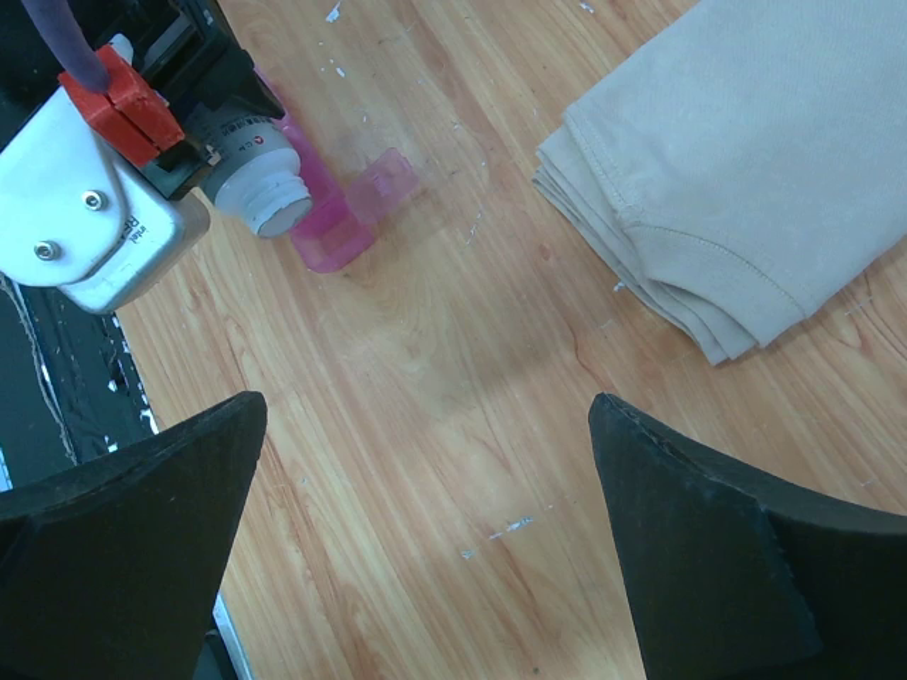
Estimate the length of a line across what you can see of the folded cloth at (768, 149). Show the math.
Real span: about 14.7 cm
Opposite edges: (665, 28), (867, 265)
Span in pixels = sqrt((867 - 665)^2 + (265 - 28)^2) = 311 px
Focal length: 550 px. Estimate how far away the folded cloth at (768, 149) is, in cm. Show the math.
Distance = focal length * real span / span in pixels = 550 * 14.7 / 311 = 26.0 cm
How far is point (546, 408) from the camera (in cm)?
28.9
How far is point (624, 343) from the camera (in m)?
0.28
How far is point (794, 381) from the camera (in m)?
0.26
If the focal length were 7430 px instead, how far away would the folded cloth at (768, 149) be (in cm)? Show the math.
Distance = focal length * real span / span in pixels = 7430 * 14.7 / 311 = 351.2 cm
